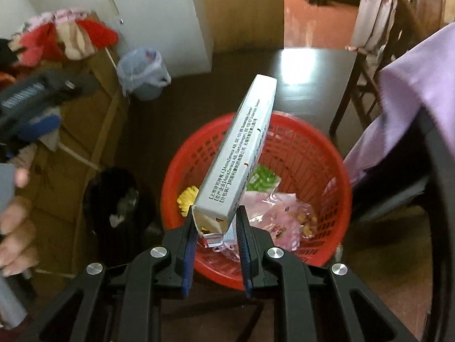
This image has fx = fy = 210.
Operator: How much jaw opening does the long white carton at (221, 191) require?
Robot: about 0.8 inches
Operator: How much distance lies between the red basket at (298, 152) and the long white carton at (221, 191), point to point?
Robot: about 8.1 inches
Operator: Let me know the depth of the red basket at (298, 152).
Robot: about 10.9 inches
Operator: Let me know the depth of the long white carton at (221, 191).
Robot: about 4.0 inches
